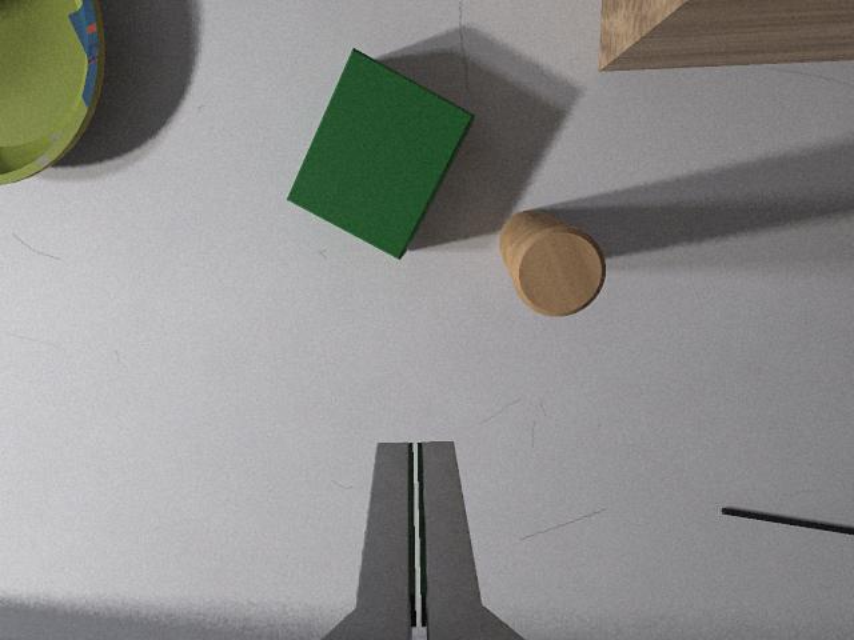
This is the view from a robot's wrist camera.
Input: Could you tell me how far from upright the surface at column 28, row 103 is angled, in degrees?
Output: 90
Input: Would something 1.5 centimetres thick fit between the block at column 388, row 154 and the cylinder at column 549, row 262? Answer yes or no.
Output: yes
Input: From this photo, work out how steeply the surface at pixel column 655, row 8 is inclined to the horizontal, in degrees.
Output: 90
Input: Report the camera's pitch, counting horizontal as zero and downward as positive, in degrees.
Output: 75
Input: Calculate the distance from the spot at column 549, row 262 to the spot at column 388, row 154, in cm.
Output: 7.5
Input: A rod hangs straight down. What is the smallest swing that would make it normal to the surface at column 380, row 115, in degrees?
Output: 0
